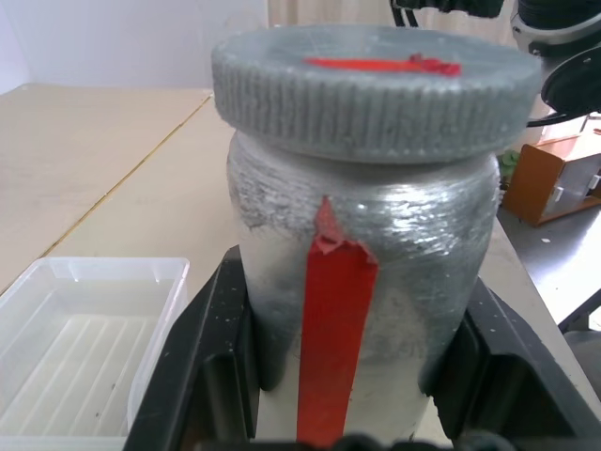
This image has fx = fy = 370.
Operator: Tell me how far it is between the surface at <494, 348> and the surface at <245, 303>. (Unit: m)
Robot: About 0.043 metres apart.
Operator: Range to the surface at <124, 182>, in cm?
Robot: 40.6 centimetres or so.
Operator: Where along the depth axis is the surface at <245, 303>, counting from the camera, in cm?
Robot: I'd say 6.8 centimetres.
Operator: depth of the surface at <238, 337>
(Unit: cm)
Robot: About 6.2 centimetres.
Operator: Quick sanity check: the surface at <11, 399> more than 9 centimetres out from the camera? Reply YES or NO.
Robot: YES.
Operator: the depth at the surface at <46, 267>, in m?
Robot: It's roughly 0.234 metres from the lens.
